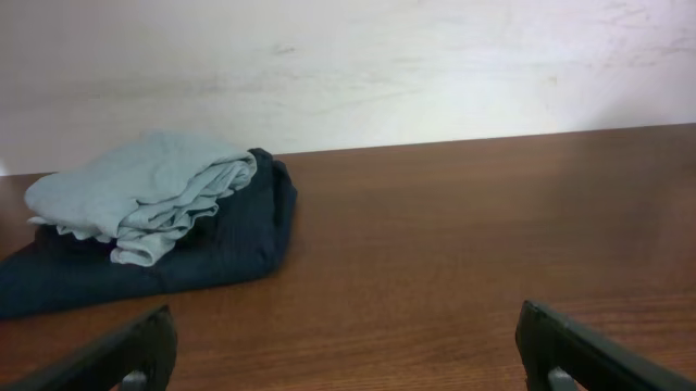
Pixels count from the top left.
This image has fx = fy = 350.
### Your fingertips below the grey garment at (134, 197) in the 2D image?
Yes

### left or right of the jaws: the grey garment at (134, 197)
left

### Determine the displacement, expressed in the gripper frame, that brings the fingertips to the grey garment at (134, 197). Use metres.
left by 0.198 / down by 0.071 / forward by 0.219

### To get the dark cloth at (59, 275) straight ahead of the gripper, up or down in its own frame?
down

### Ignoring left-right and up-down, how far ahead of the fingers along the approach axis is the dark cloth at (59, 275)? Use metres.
0.178

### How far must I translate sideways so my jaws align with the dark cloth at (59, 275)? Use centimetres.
left by 25.9

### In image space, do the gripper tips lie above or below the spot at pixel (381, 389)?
Above

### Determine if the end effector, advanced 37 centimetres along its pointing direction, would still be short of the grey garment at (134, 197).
No

